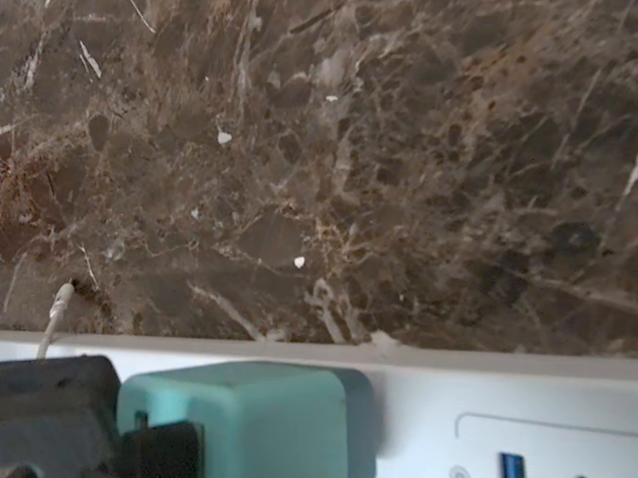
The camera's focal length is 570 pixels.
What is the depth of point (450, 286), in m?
0.159
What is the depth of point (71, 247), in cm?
28.8
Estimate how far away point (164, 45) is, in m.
0.244
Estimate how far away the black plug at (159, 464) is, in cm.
10.5
